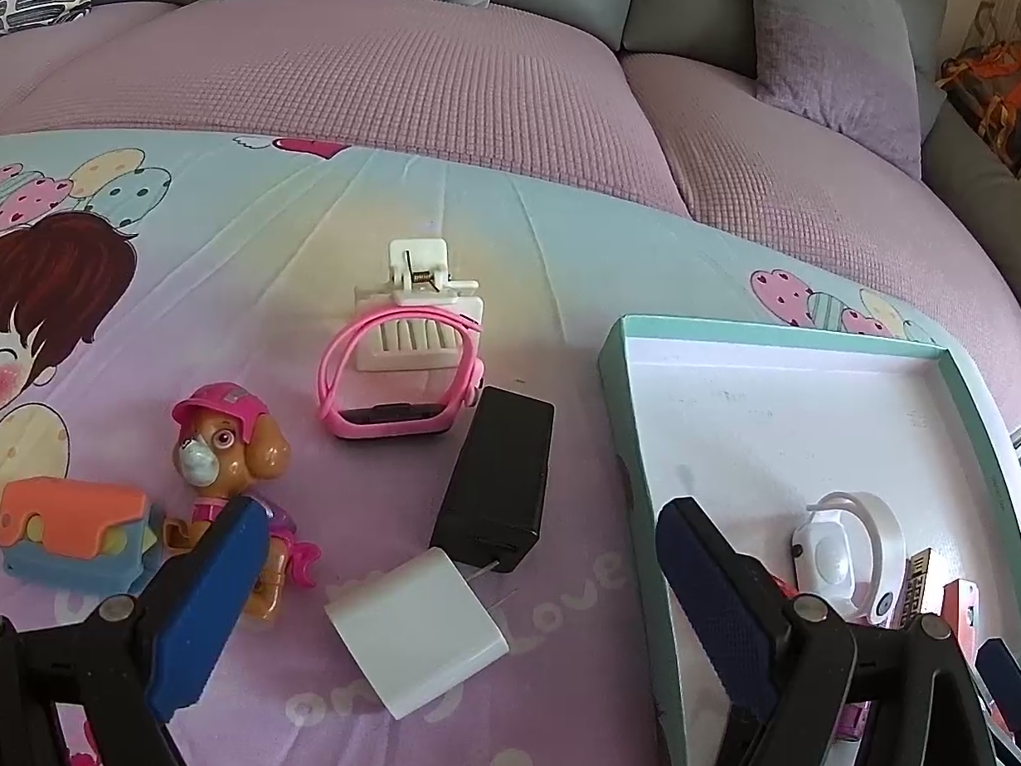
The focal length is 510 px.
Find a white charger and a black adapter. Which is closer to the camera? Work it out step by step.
White charger: pixel (416, 643), depth ~ 13.2 cm
Black adapter: pixel (499, 477), depth ~ 15.2 cm
Comparison: 13.2 < 15.2
Closer: white charger
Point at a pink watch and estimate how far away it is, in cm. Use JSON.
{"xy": [391, 373], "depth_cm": 21.2}
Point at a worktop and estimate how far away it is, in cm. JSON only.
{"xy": [213, 290], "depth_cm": 22.1}
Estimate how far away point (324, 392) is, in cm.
17.8
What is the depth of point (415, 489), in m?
0.184
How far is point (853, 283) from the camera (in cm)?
32.2
